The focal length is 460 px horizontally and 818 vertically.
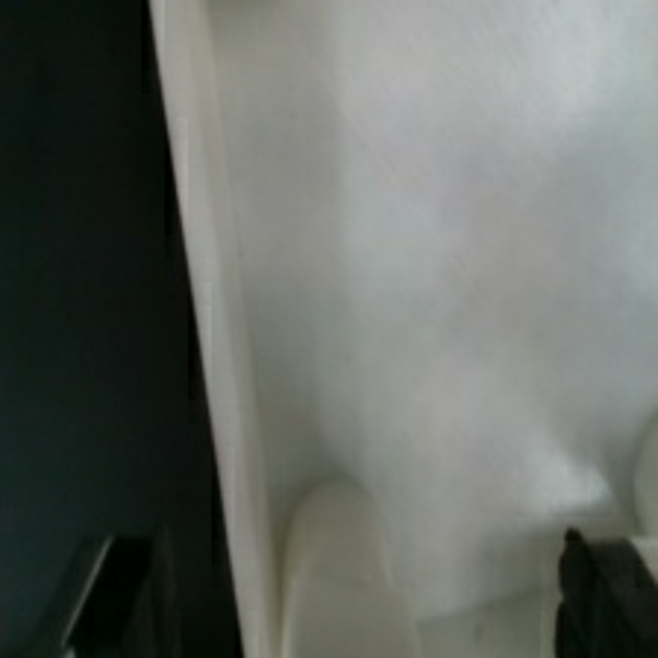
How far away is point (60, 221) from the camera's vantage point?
12.6cm

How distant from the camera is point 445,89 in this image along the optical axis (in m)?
0.125

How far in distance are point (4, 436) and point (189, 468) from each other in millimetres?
53

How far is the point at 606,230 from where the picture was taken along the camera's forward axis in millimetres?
136

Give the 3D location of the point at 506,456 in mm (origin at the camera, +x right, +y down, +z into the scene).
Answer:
(55, 24, 148)

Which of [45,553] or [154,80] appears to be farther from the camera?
[45,553]

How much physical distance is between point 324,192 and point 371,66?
0.022m

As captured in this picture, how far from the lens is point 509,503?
151 mm

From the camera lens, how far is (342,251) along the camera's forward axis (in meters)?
0.131

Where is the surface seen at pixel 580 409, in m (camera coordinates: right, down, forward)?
(0.077, 0.015, 0.146)

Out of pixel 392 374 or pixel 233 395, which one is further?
pixel 392 374

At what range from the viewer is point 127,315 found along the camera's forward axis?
13.2 centimetres

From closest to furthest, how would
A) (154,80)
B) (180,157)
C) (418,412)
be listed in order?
1. (180,157)
2. (154,80)
3. (418,412)

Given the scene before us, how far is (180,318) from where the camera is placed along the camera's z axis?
0.133 metres

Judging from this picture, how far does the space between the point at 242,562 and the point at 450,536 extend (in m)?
0.071

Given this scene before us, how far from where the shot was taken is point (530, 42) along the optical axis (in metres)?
0.124

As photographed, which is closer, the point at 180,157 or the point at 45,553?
the point at 180,157

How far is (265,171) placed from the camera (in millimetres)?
125

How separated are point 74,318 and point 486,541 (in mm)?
132

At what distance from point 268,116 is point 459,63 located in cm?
5.1

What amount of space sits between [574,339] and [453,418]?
3.8 centimetres

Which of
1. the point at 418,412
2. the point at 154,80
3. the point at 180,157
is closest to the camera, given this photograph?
the point at 180,157

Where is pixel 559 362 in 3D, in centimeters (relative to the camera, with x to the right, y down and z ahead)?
(6.9, 0.7, 14.3)
